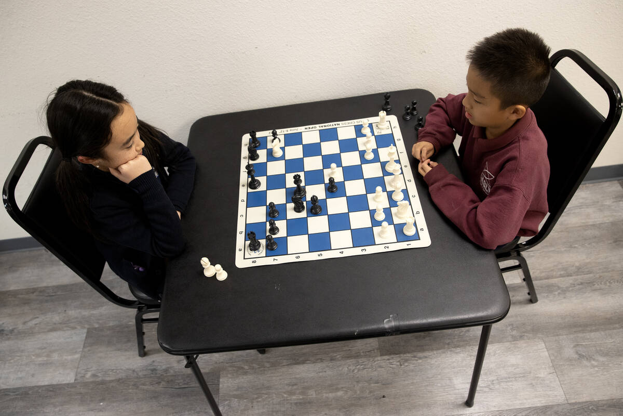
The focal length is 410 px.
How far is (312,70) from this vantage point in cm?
179

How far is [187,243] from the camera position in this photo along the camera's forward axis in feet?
4.44

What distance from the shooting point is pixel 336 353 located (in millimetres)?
1914

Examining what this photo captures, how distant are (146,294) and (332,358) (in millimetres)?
875

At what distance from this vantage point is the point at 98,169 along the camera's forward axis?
131 cm

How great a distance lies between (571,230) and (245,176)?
1749mm

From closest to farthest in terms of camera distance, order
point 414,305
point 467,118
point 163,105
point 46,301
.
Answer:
point 414,305 → point 467,118 → point 163,105 → point 46,301

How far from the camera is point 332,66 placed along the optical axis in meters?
1.78

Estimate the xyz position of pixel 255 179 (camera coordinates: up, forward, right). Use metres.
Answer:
(0.10, 1.47, -0.20)

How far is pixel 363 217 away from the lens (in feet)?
4.37

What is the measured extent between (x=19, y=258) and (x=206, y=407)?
156cm

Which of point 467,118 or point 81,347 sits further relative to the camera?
point 81,347

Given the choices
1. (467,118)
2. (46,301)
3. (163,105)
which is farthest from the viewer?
(46,301)

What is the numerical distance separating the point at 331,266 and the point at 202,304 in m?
0.39

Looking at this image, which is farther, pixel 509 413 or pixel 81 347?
pixel 81 347

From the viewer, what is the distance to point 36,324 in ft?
7.16

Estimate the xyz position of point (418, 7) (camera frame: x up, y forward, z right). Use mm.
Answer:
(771, 1594, 412)

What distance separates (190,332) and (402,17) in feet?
4.51

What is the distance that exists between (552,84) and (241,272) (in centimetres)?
122

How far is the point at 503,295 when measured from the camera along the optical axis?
1114 millimetres

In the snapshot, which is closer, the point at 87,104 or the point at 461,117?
the point at 87,104

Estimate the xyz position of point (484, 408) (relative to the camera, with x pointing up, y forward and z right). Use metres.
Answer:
(-0.82, 1.69, 0.71)

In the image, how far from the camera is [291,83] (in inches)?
72.2
